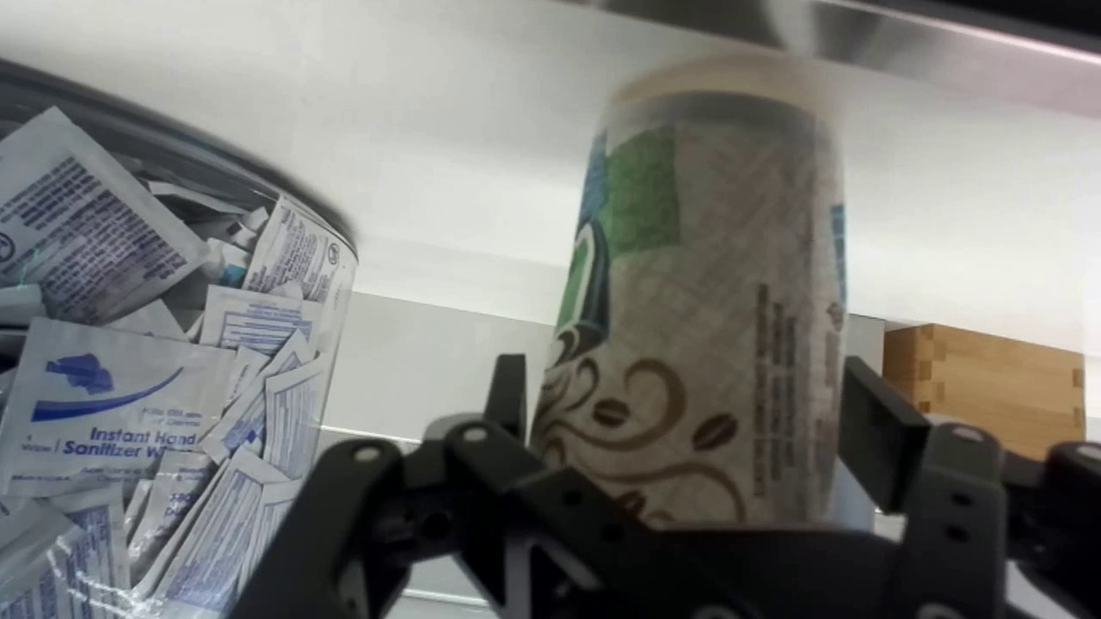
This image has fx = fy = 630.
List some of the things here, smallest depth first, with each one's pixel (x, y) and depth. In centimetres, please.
1. hand sanitizer wipe packet: [88, 407]; 18.8 cm
2. clear plastic container: [151, 462]; 20.2 cm
3. wooden box: [1029, 396]; 30.7 cm

